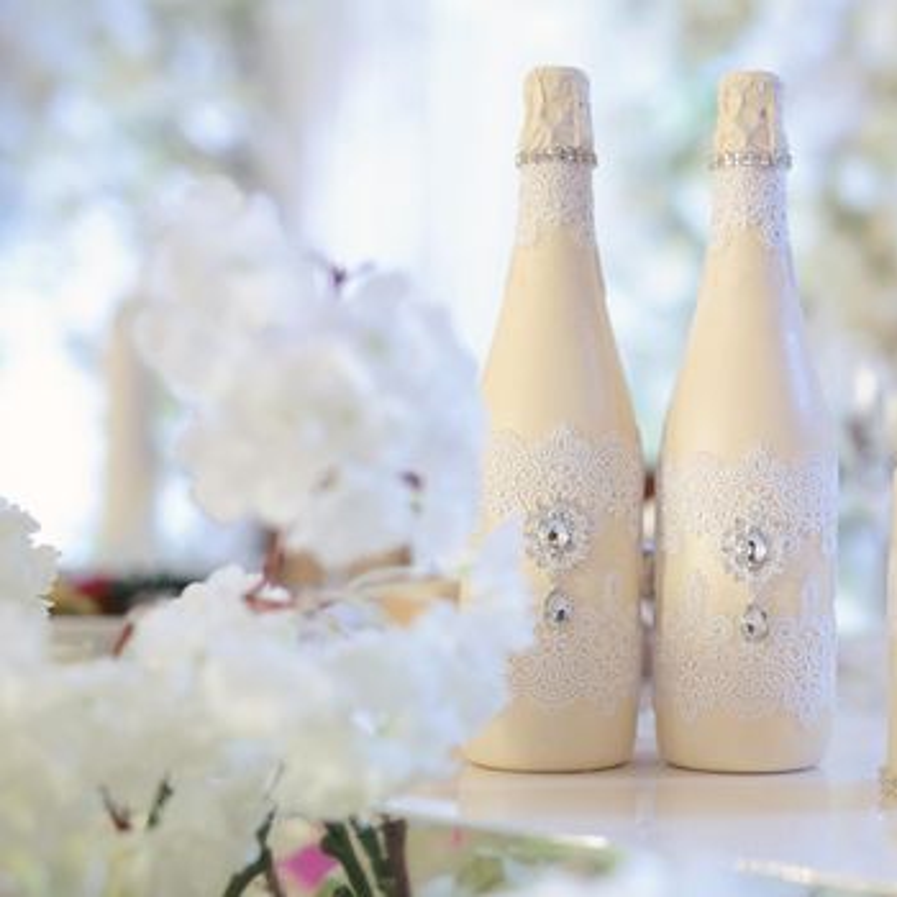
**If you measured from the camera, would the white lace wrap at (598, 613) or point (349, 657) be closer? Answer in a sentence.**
In the comparison between the white lace wrap at (598, 613) and point (349, 657), the closer to the camera is point (349, 657).

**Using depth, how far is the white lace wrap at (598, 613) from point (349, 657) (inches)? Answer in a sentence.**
The estimated distance from point (349, 657) to the white lace wrap at (598, 613) is 14 inches.

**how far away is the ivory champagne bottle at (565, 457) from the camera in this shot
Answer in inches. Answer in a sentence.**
The ivory champagne bottle at (565, 457) has a depth from the camera of 44 inches.

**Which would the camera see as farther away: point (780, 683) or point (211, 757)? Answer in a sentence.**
Of point (780, 683) and point (211, 757), the more distant from the viewpoint is point (780, 683).

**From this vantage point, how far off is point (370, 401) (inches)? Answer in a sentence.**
The distance between the lens and point (370, 401) is 30 inches.

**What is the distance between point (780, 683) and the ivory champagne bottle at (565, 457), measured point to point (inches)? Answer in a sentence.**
Measured in 3D, the distance from point (780, 683) to the ivory champagne bottle at (565, 457) is 5 inches.

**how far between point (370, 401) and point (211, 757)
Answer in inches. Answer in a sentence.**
The estimated distance from point (211, 757) to point (370, 401) is 5 inches.

